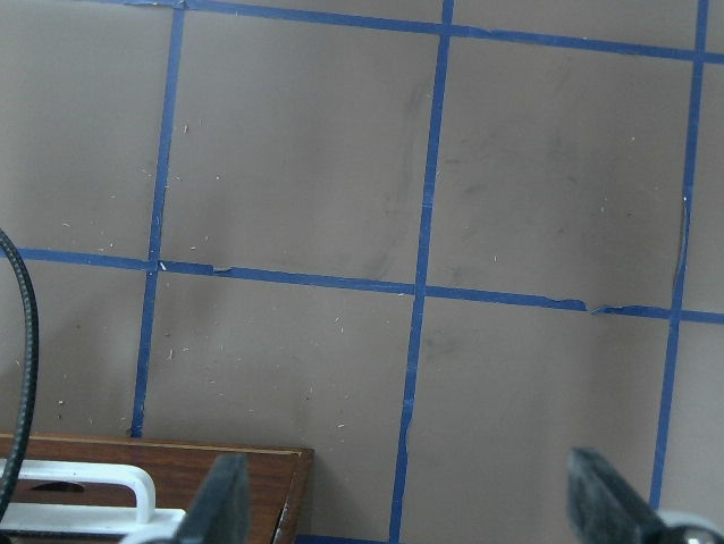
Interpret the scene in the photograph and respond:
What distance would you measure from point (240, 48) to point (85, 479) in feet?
1.226

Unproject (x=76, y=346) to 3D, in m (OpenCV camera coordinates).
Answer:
(-0.259, 0.068, 0.478)

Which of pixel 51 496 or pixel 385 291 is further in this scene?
pixel 385 291

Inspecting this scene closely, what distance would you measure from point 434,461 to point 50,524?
0.305 m

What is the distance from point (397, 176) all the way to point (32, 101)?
1.115 feet

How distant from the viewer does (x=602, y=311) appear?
48.5 cm

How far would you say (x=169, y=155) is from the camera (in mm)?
481

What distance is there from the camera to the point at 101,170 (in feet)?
1.575

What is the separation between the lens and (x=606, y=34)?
0.485m

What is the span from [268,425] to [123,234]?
0.717 feet

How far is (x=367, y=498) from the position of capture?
482 mm

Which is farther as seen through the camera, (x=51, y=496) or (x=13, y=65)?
(x=13, y=65)

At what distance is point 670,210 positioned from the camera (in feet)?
1.593

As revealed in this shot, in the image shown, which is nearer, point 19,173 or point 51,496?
point 51,496

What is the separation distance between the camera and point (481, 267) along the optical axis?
1.588 feet

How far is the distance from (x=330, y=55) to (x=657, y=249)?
35.0cm

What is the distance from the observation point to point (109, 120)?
480 millimetres

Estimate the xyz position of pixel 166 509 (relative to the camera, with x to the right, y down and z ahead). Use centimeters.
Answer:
(-13.0, 15.8, 34.9)

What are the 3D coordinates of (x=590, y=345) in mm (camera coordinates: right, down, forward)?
(211, 68, 485)

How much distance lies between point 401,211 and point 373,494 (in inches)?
10.26

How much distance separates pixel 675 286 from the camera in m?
0.485
